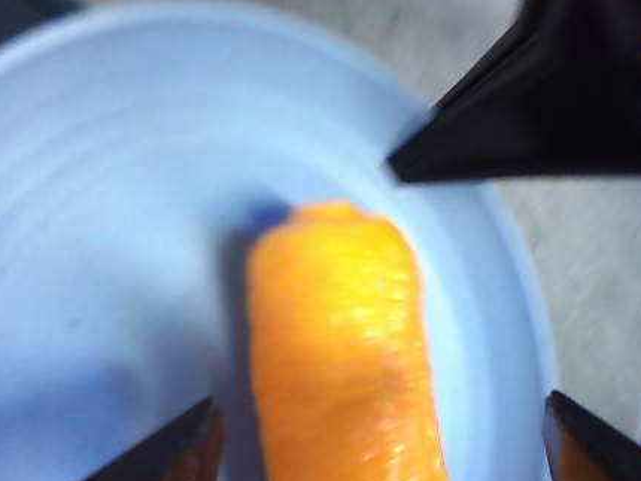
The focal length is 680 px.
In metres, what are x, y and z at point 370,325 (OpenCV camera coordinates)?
(0.015, 0.025, 0.201)

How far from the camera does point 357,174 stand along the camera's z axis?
237 millimetres

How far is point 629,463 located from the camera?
89mm

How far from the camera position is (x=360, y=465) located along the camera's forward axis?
188 mm

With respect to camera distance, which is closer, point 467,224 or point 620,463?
point 620,463

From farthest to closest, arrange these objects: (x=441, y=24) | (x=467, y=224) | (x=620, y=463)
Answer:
(x=441, y=24) → (x=467, y=224) → (x=620, y=463)

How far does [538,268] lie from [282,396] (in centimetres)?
23.6

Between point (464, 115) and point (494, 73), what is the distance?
0.015 meters

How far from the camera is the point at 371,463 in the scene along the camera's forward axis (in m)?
0.189

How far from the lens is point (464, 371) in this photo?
0.862 ft

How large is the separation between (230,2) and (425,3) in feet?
0.463

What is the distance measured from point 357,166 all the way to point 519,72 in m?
0.068

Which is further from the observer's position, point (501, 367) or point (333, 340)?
point (501, 367)

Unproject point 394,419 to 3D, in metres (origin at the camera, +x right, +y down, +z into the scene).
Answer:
(0.021, 0.052, 0.194)

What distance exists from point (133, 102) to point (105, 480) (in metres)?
0.134

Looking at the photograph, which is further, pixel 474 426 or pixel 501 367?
pixel 501 367

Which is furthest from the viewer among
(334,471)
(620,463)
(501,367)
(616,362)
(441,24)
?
(441,24)

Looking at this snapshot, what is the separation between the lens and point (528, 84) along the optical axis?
191 millimetres

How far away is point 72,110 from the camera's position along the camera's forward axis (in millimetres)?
194

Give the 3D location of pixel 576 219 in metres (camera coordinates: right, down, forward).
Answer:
(0.163, -0.013, 0.420)

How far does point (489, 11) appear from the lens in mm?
481

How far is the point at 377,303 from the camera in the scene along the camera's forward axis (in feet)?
0.670

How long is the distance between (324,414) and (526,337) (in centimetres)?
15.6
